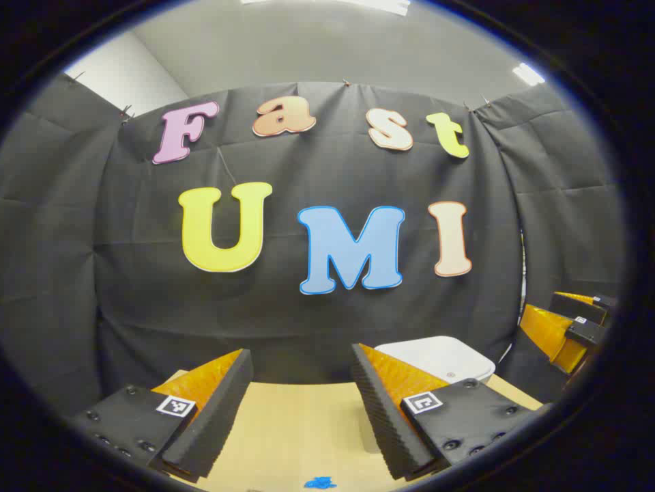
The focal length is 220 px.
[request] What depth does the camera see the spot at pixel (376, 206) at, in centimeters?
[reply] 78 cm.
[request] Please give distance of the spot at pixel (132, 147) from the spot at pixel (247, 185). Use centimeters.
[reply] 72 cm.
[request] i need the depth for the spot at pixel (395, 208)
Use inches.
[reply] 31 in.
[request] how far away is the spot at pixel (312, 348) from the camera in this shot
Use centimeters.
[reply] 70 cm.
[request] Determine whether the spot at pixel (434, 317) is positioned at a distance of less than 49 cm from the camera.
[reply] No.
